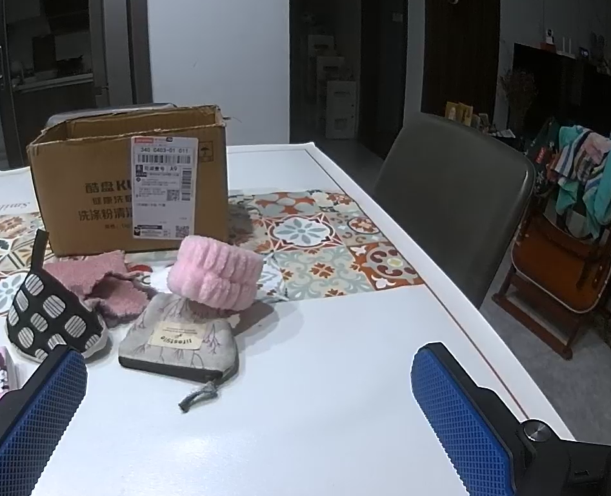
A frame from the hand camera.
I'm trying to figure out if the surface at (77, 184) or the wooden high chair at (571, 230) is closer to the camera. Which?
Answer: The surface at (77, 184) is closer.
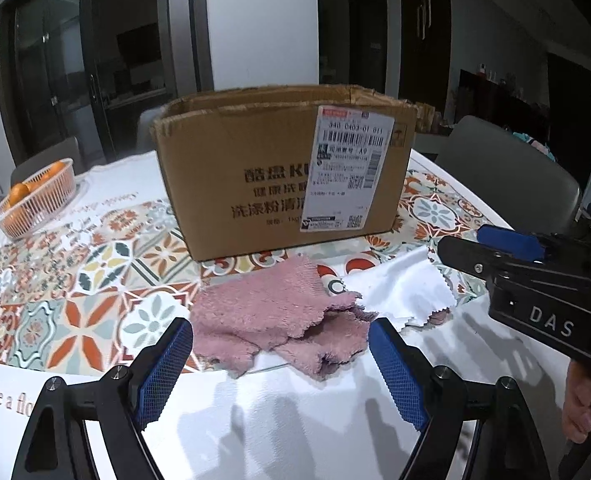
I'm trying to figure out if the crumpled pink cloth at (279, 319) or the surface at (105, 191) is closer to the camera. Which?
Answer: The crumpled pink cloth at (279, 319) is closer.
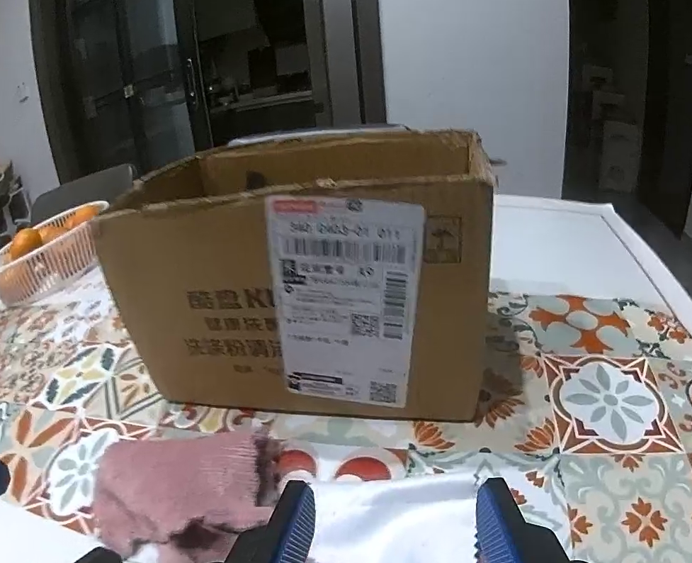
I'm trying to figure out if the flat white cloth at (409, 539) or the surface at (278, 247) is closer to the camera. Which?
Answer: The flat white cloth at (409, 539) is closer.
